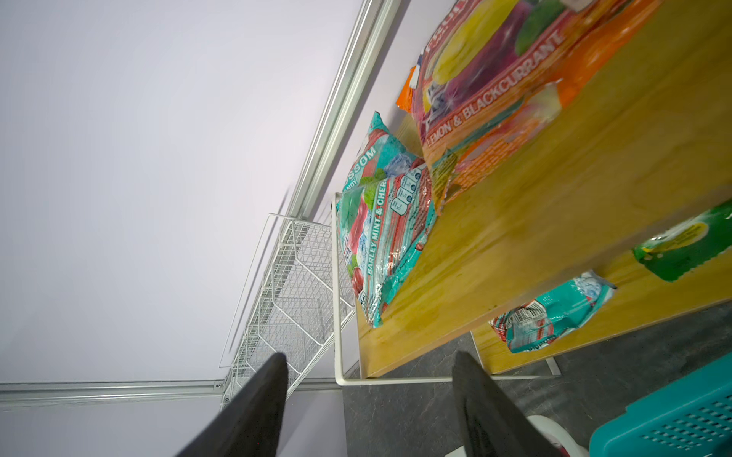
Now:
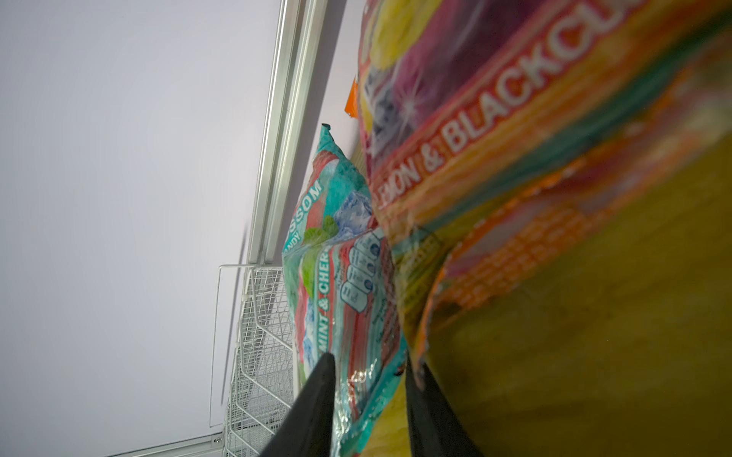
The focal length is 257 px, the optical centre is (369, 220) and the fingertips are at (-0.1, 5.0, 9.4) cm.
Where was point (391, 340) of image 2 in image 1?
[418, 228]
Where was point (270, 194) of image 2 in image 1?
[317, 164]
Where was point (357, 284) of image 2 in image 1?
[402, 199]
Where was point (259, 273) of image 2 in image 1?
[296, 225]
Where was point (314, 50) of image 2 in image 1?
[370, 67]
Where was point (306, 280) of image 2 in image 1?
[367, 200]
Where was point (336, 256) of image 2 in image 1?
[391, 182]
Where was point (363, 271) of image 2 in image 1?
[407, 190]
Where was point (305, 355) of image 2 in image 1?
[360, 247]
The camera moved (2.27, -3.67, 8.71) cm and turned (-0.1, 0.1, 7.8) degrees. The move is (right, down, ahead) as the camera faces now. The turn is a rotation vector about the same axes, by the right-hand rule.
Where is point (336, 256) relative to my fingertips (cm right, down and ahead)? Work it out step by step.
In image 1: (391, 182)
Lens distortion: small, but non-square pixels can throw off triangulation
Depth by eye ≈ 10.7 cm
Right of the camera = (x - centre x) * depth / focal length = (336 - 369) * 10.7 / 257 = -1.4 cm
Down from the camera = (y - centre y) * depth / focal length = (256 - 220) * 10.7 / 257 = 1.5 cm
Offset = (right, down, depth) - fingertips = (-1.4, 1.5, 10.7) - (-0.1, 5.0, 9.4) = (-1.3, -3.5, 1.3) cm
Would the fingertips close on that exact spot? no
